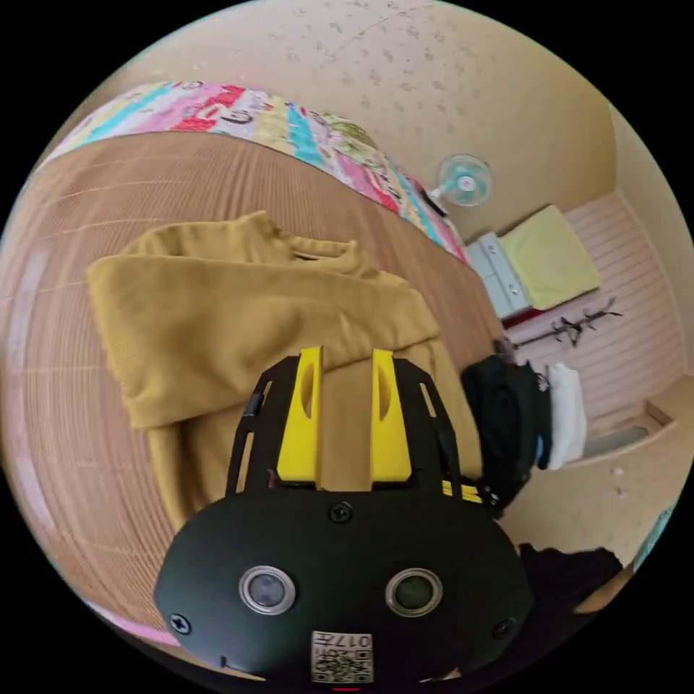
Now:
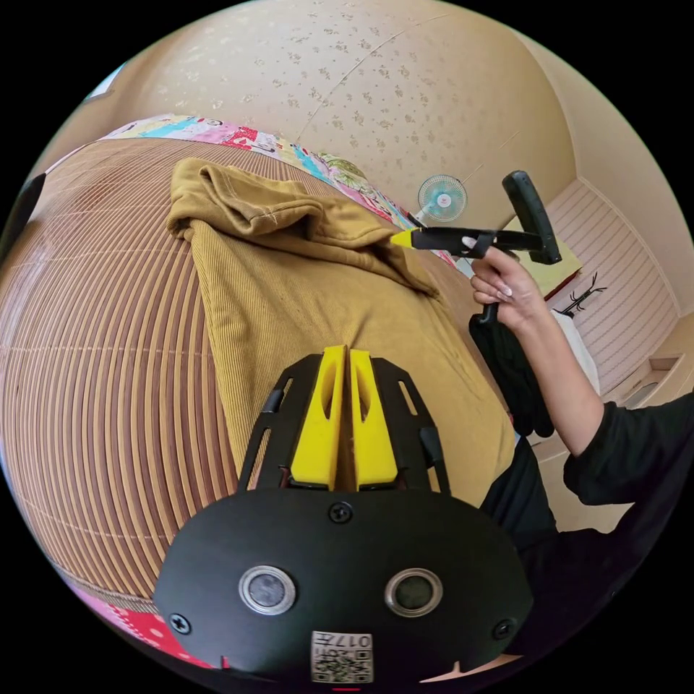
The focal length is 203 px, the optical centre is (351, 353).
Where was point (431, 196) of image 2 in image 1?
[452, 176]
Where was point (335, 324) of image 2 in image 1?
hidden
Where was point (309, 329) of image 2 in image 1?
hidden
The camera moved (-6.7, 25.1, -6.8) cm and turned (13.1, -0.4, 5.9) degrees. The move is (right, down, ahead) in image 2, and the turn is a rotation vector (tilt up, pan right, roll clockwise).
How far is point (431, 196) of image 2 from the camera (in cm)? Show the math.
Match in image 1: (452, 176)
Lens distortion: too large to triangulate
Depth ~ 132.0 cm
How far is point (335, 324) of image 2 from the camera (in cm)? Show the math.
Match in image 1: hidden, so can't triangulate
Depth ~ 21.6 cm
